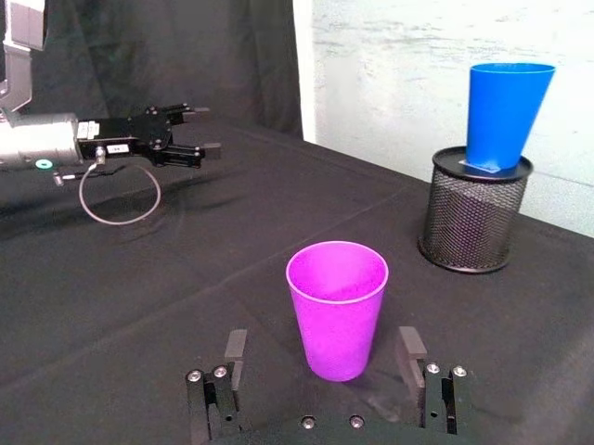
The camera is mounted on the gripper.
Camera-to-blue cup located at <507, 112> range, in metres?
Answer:
About 0.294 m.
Length of the straight line joining the blue cup located at <507, 112> and the spot at <172, 85>, in metres?
Answer:
Approximately 0.764 m.
What is the true 3D distance from the spot at <91, 305> to the purple cup located at <338, 311>, in metres?
Answer:
0.252 m or so.
For the log: distance between the spot at <480, 224> and the spot at <428, 324>, in metres?
Answer:
Somewhere around 0.101 m.
Please identify which of the purple cup located at <338, 311> and the spot at <172, 85> is nearest the camera.
Answer:
Closer: the purple cup located at <338, 311>
The spot at <319, 379> to the spot at <36, 307>, how far, in metres?
Answer:
roughly 0.274 m
Which is the closer of the two, the spot at <319, 379> or the spot at <36, 307>?
Answer:
The spot at <319, 379> is the nearer one.
The spot at <480, 224> is less than 0.1 m from camera, true? Yes or no?
Answer:
no
